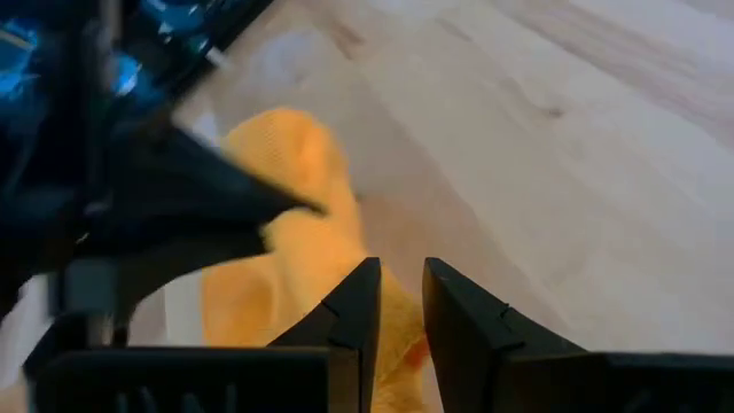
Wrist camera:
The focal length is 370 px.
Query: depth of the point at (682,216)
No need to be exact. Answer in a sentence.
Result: The camera is separated from the point at (682,216) by 6 inches.
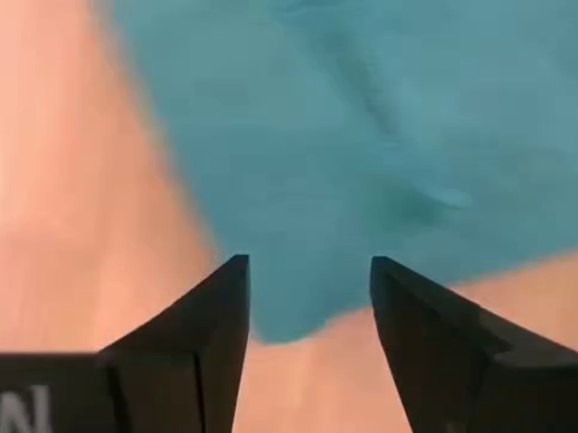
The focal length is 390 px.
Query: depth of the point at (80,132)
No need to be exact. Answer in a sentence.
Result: The camera is separated from the point at (80,132) by 6 inches.
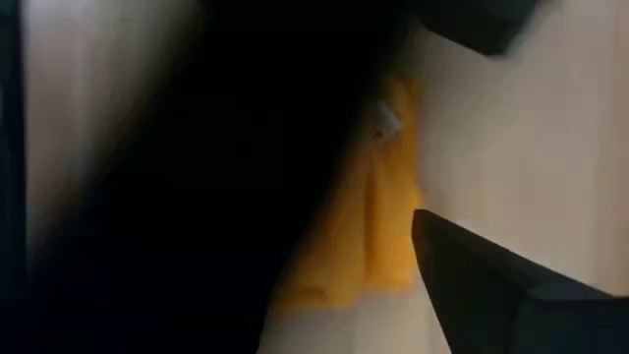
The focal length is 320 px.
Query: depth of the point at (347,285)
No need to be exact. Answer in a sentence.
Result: The camera is separated from the point at (347,285) by 8 inches.
